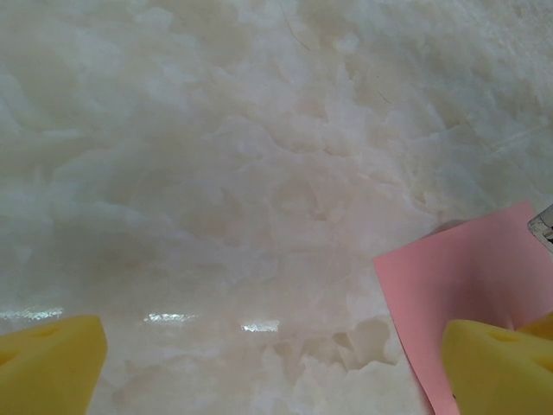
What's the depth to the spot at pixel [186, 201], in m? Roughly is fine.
0.17 m
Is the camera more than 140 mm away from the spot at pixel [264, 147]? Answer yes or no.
yes
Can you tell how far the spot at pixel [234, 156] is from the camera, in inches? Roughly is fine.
7 in
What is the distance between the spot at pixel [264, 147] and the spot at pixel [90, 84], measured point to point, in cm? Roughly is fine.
9 cm
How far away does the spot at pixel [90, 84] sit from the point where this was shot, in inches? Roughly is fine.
7 in
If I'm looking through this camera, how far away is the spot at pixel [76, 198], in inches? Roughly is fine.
6 in
